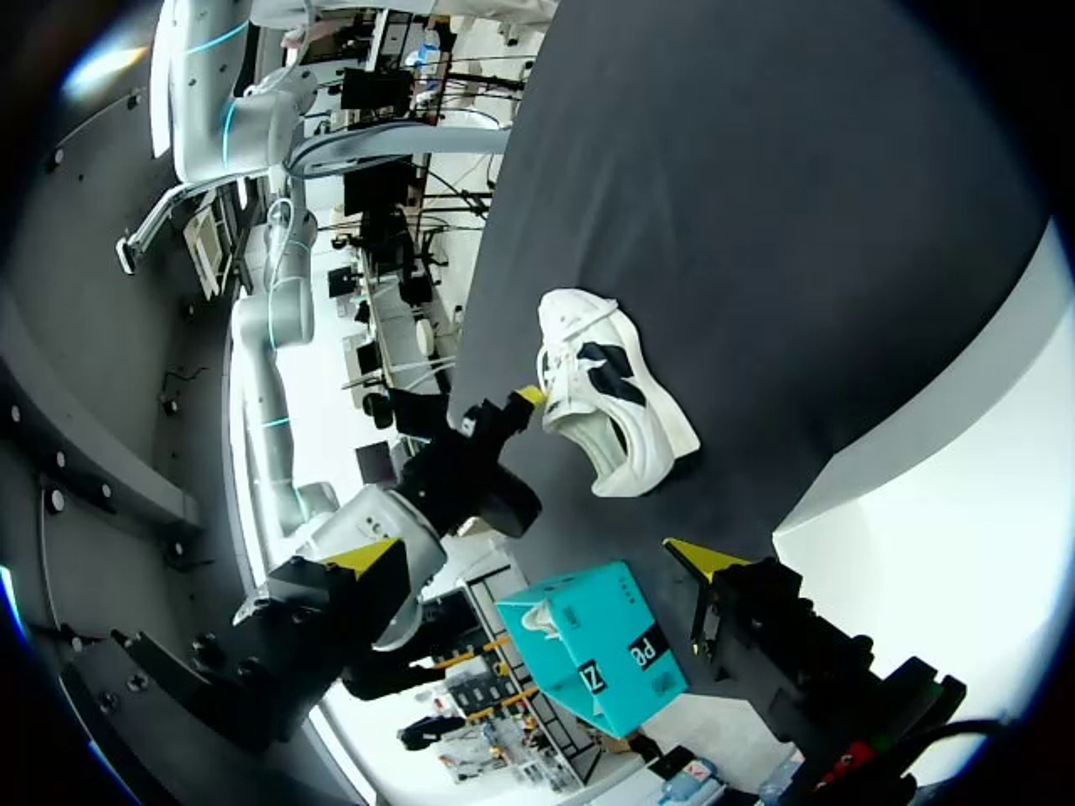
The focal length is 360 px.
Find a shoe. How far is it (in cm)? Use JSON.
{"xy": [607, 403], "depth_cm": 36.0}
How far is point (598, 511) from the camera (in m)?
0.573
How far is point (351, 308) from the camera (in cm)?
394.5
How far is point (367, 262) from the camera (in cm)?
381.1
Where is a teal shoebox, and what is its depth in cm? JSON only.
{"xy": [598, 655], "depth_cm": 44.0}
